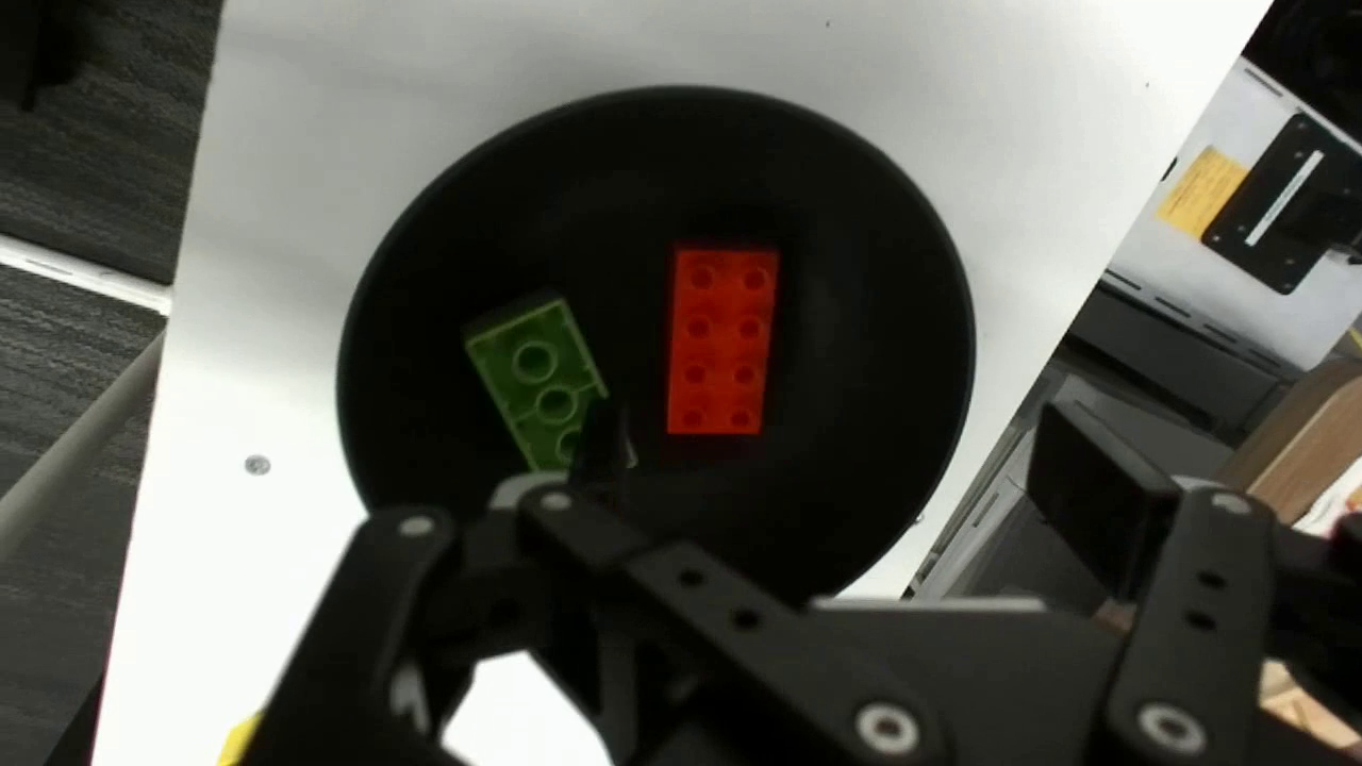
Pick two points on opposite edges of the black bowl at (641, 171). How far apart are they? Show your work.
Physical size: about 16.3 cm
Opposite edges: (374, 258), (969, 392)
Size in pixels = sqrt((969 - 374)^2 + (392 - 258)^2) = 610 px
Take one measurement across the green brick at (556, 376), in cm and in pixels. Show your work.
Physical size: about 3.1 cm
Opposite edges: (497, 406), (591, 359)
Size in pixels = sqrt((591 - 497)^2 + (406 - 359)^2) = 105 px
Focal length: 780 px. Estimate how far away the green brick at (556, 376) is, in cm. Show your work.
Depth = focal length * physical size / size in pixels = 780 * 3.1 / 105 = 23.0 cm
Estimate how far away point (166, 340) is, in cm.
24.0
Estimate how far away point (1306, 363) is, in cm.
89.5
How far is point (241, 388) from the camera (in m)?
0.250
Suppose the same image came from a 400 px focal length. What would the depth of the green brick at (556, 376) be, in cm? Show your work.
Depth = focal length * physical size / size in pixels = 400 * 3.1 / 105 = 11.8 cm
